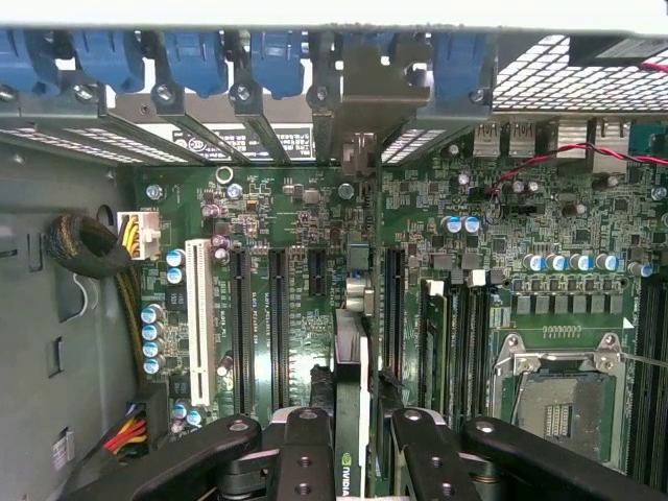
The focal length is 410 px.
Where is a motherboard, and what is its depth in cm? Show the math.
Location: (495, 289)
Edge pixels: (140, 264), (640, 304)
Size in the image = sqrt((640 - 140)**2 + (304 - 264)**2) = 502 px
Actual size ~ 27.5 cm
Distance from the camera = focal length * actual size / size in the image = 410 * 27.5 / 502 = 22.5 cm
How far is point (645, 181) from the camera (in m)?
0.221
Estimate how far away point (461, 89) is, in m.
0.101
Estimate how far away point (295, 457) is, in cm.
8.3
